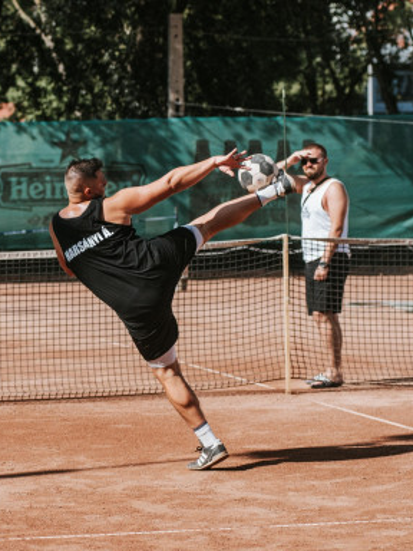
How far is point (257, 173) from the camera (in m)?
7.930
